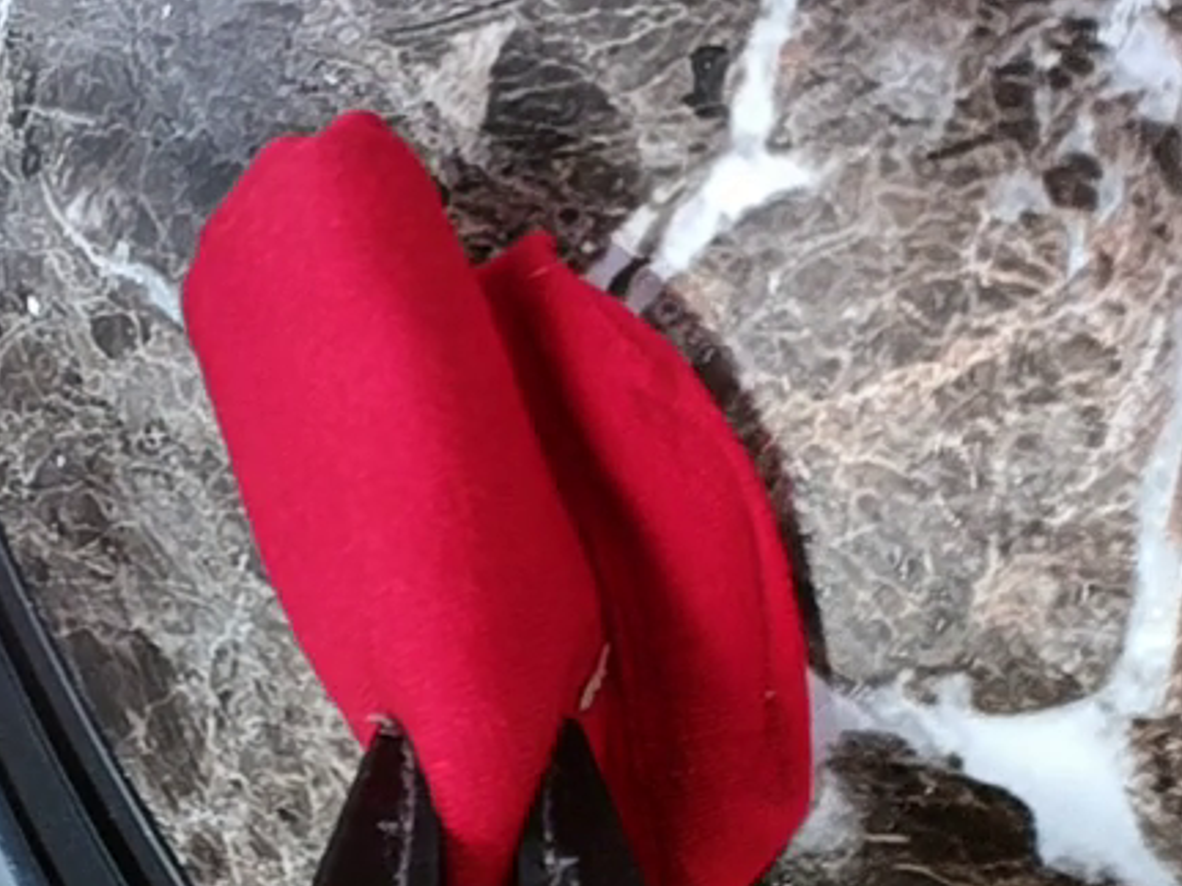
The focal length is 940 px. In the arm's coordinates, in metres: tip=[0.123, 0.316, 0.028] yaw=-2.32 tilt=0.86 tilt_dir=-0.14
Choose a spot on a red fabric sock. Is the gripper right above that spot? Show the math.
Red fabric sock: pixel (505, 500)
Going straight down, the gripper lands at: (590, 720)
Offset right in the image ≈ 0.005 m (measured parallel to the ground, though from here the point appears left of the landing spot)
Offset up in the image ≈ 0.024 m
Image right, in the arm's axes = (cos(yaw), sin(yaw)) = (cos(-2.32), sin(-2.32)) = (-0.681, -0.732)
Image up, in the arm's axes = (-sin(yaw), cos(yaw)) = (0.732, -0.681)
Move = offset right · image right + offset up · image up = 0.005 · (-0.681, -0.732) + 0.024 · (0.732, -0.681) = (0.014, -0.020) m
Target = tip + move = (0.123, 0.316) + (0.014, -0.020) = (0.137, 0.296) m
Distance to move = √(0.014² + (-0.020)²) = 0.024 m
Lined up (within 0.02 m)? 0.024 ≥ 0.02, so no
